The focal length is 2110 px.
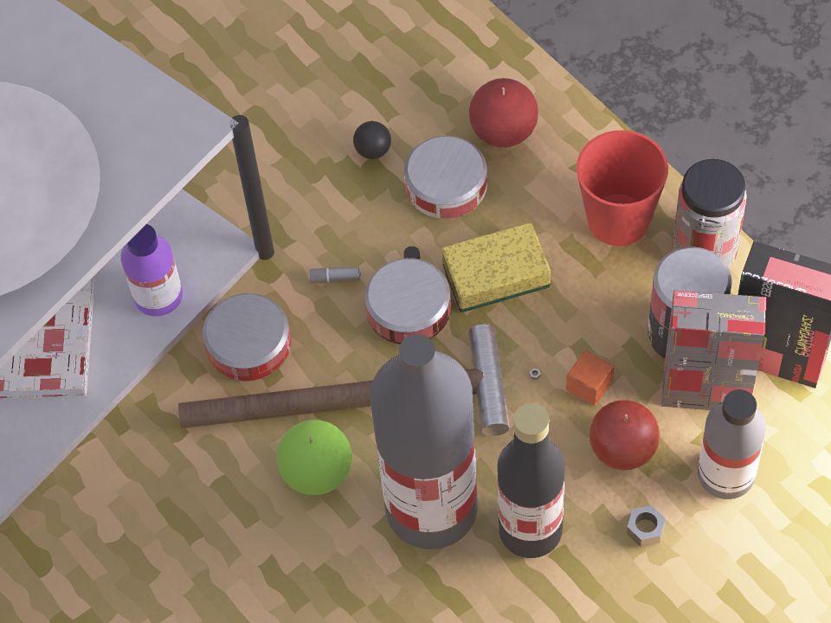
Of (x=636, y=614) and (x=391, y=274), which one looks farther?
(x=391, y=274)

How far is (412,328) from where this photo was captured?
207.1 cm

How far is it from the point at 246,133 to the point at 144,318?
0.840 feet

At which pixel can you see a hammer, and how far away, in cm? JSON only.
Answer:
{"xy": [357, 394], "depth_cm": 204.8}

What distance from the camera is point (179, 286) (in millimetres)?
2107

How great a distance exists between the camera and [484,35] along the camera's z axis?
7.496 feet

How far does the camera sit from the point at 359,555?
1.990 metres

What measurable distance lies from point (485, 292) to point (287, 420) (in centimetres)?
23.3

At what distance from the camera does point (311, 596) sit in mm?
1972

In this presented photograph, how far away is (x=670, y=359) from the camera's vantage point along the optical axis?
6.459ft

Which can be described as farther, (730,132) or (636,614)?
(730,132)

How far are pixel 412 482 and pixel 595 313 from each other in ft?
1.110

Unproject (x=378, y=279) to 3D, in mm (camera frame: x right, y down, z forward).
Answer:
(-37, -32, 2098)

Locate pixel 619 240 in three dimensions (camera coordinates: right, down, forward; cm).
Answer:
(20.6, -7.1, 213.3)

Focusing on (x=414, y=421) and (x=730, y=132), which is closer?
(x=414, y=421)

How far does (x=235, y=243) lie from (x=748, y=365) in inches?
21.35

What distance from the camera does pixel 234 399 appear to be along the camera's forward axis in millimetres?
2051

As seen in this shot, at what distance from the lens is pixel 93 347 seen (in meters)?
2.100
